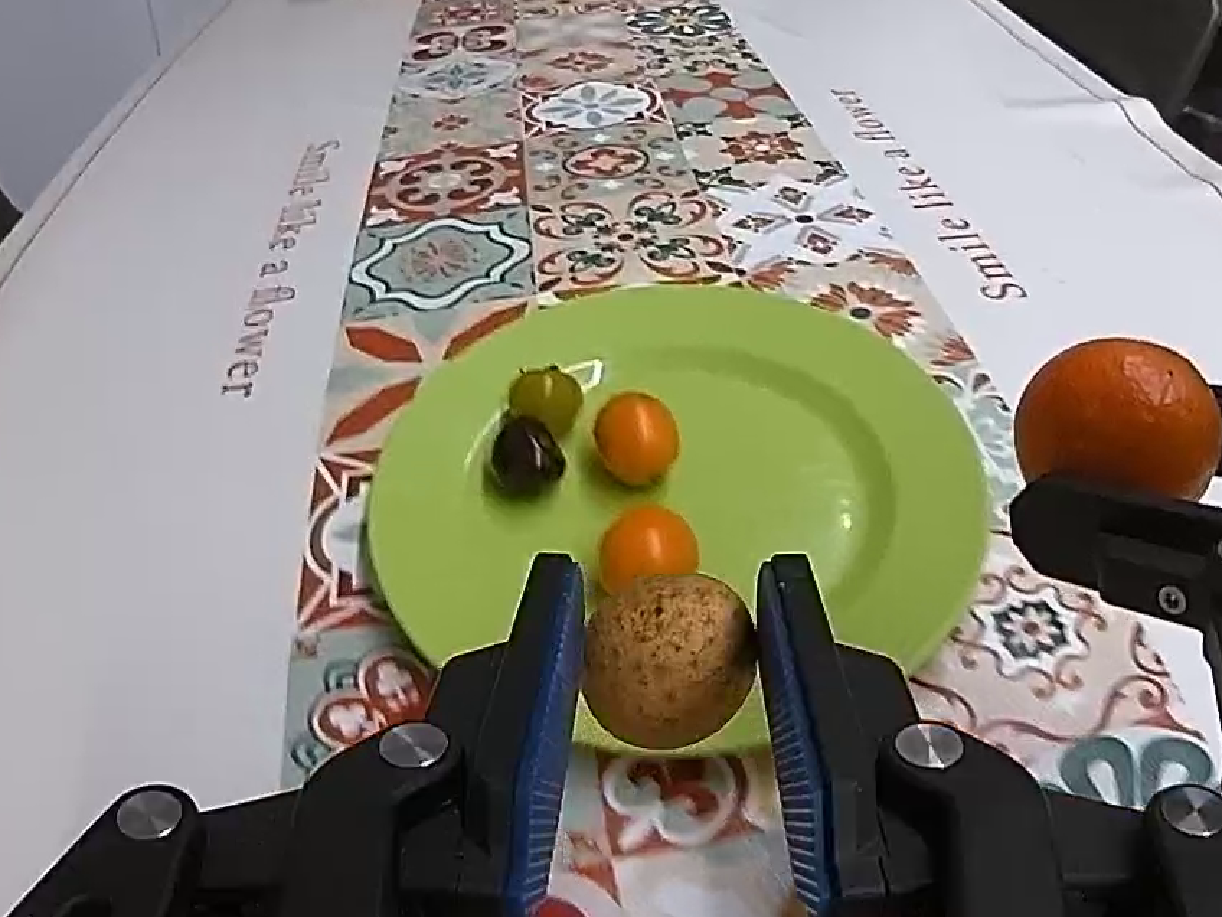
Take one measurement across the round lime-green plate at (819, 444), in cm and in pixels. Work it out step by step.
Physical size ≈ 22.2 cm
Edge pixels: (378, 472), (985, 479)
Size in pixels = √((985 - 378)² + (479 - 472)²) = 607 px
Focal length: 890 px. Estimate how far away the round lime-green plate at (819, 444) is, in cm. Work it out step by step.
Distance = focal length × physical size / size in pixels = 890 × 22.2 / 607 = 32.6 cm
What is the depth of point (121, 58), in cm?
152.1
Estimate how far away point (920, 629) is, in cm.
25.8
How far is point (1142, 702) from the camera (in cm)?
24.9
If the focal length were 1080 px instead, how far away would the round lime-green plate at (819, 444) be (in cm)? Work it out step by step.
Distance = focal length × physical size / size in pixels = 1080 × 22.2 / 607 = 39.5 cm
